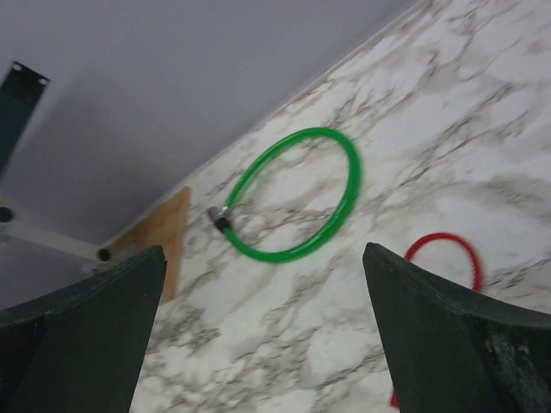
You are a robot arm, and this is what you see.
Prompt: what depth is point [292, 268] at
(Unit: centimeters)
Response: It's roughly 38.5 cm from the lens.

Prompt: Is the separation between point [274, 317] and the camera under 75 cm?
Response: Yes

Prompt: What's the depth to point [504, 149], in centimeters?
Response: 27.5 cm from the camera.

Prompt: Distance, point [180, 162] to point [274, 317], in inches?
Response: It's about 15.7 in.

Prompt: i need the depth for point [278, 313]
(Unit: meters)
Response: It's roughly 0.372 m from the lens.

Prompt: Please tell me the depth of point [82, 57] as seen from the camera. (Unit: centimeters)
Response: It's about 46.0 cm away.

